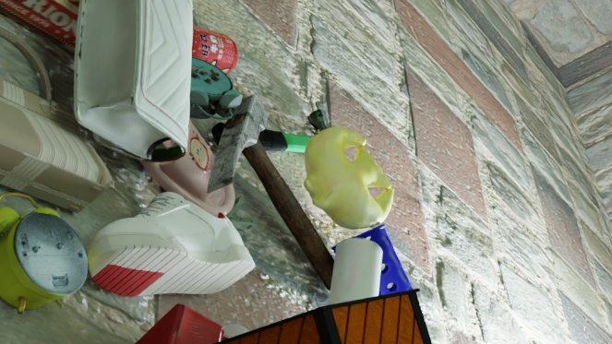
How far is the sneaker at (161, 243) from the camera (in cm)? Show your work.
Edge pixels: (88, 265), (254, 261)
Actual span across the line of sight ≈ 18.0 cm
Span in the image = √((254 − 88)² + (265 − 261)²) = 166 px
Focal length ≈ 850 px
Distance = focal length × actual span / span in the image = 850 × 18.0 / 166 = 92.2 cm
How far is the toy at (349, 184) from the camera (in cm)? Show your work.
Edge pixels: (348, 129), (349, 229)
Actual span across the line of sight ≈ 15.0 cm
Span in the image = √((349 − 348)² + (229 − 129)²) = 100 px
Distance = focal length × actual span / span in the image = 850 × 15.0 / 100 = 127.5 cm
